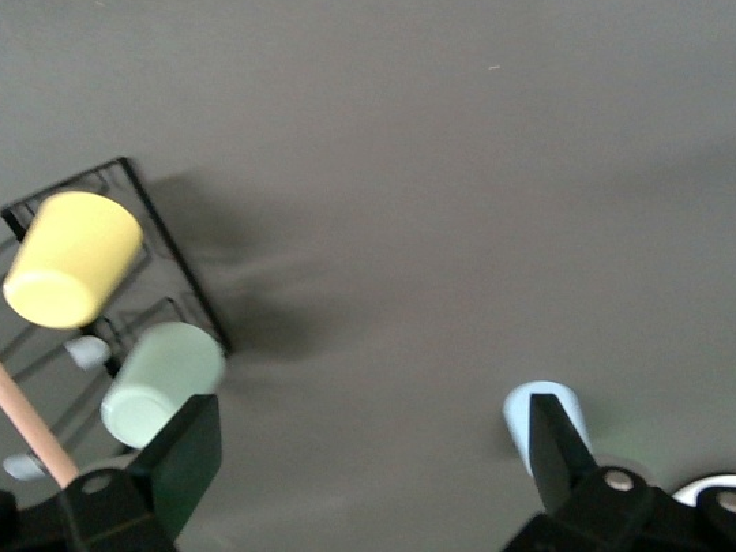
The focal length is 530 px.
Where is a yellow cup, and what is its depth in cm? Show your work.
Position in the image: (82, 244)
Edges: (40, 325), (104, 198)
Size in the image = √((104 - 40)² + (325 - 198)²) = 142 px
True size ≈ 10.5 cm
Distance = focal length × true size / size in the image = 530 × 10.5 / 142 = 39.2 cm
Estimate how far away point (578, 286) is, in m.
0.539
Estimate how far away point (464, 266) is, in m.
0.529
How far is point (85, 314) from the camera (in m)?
0.369
